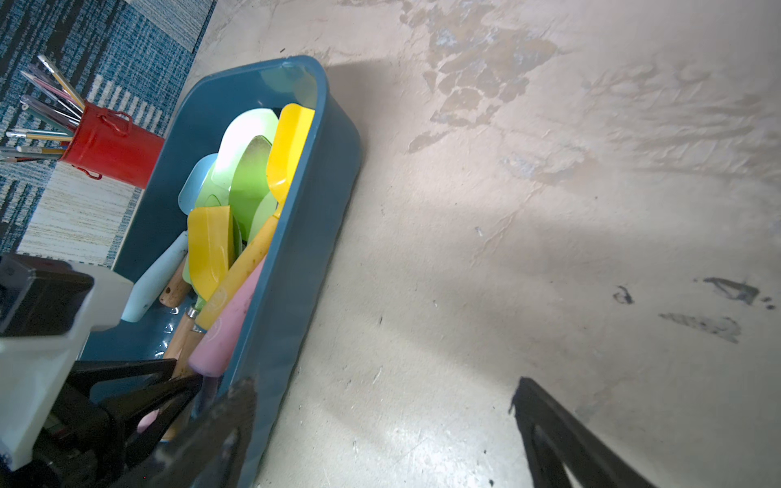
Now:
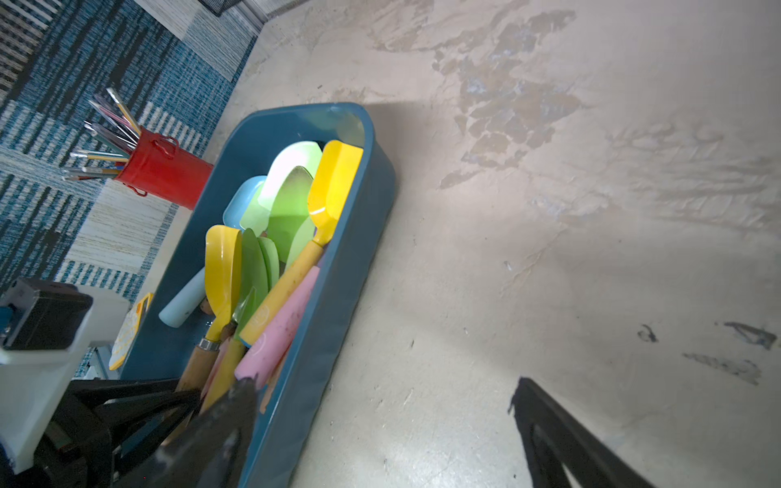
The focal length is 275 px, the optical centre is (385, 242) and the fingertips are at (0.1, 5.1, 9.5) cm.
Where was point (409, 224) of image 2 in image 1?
[376, 193]
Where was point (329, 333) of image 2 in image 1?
[290, 314]
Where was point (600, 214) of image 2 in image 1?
[576, 169]
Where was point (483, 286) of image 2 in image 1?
[453, 255]
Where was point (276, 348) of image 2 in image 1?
[233, 332]
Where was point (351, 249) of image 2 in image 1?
[308, 222]
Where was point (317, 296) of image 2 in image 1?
[267, 274]
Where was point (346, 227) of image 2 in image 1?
[298, 197]
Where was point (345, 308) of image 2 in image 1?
[309, 286]
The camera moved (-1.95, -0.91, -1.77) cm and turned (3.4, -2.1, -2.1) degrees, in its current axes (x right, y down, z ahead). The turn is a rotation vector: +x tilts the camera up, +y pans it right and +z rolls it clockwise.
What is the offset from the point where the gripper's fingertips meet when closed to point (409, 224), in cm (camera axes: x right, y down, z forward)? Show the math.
Match in image 1: (376, 193)
Lens distortion: small
Corrected for the turn = (376, 193) rotated by (-3.4, 2.1, 2.1) degrees = (388, 210)
Shift in x = 388 - 409 = -21 px
Pixels from centre = 388 - 385 = 3 px
Depth = (focal length × move right - pixels from centre × move ahead) / shift = (275 × (-1.95) - 3 × (-1.77)) / (-21) = (-536.25 - (-5.31)) / (-21) = -530.94 / (-21) = 25.3 cm
Right of the camera ≈ 2.1 cm
Down from the camera ≈ -1.5 cm
From the fingertips = (right, down, depth) - fingertips = (2.1, -1.5, 25.3) - (0.1, 5.1, 9.5) = (2.0, -6.6, 15.8) cm
Between the fingers? no
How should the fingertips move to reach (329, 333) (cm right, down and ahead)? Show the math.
Match in image 1: (290, 314)
Lens distortion: small
Corrected for the turn = (290, 314) rotated by (-3.4, 2.1, 2.1) degrees = (297, 327)
Shift in x = 297 - 329 = -32 px
Pixels from centre = 297 - 385 = -88 px
Depth = (focal length × move right - pixels from centre × move ahead) / shift = (275 × (-1.95) - (-88) × (-1.77)) / (-32) = (-536.25 - 155.76) / (-32) = -692.01 / (-32) = 21.6 cm
Right of the camera ≈ -4.5 cm
Down from the camera ≈ 6.7 cm
From the fingertips = (right, down, depth) - fingertips = (-4.5, 6.7, 21.6) - (0.1, 5.1, 9.5) = (-4.6, 1.6, 12.1) cm
Between the fingers? no
